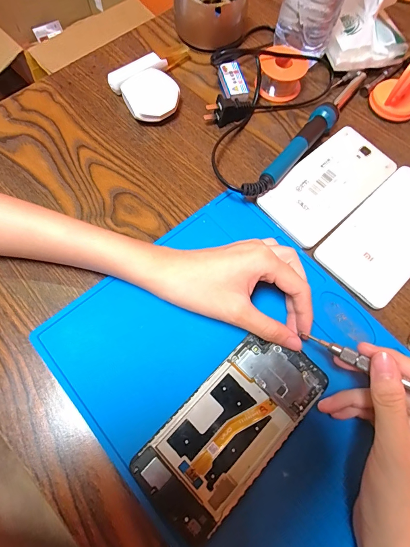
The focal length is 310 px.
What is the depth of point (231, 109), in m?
0.329
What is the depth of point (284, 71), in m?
0.340
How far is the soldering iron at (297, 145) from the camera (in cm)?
32.9
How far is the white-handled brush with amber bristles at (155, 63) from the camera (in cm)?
35.7
